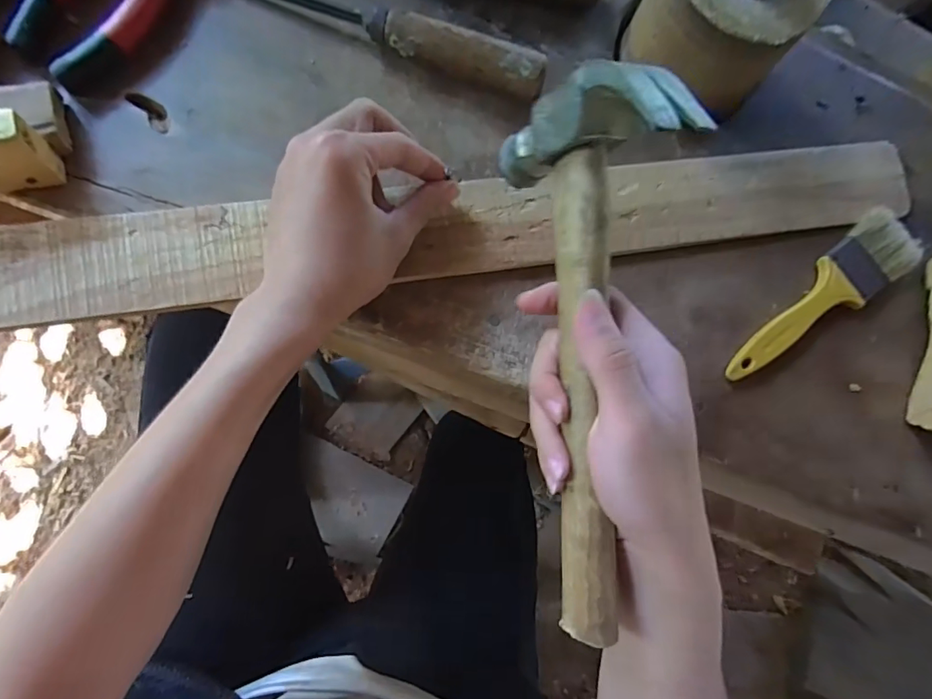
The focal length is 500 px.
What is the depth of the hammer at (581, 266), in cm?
24.5
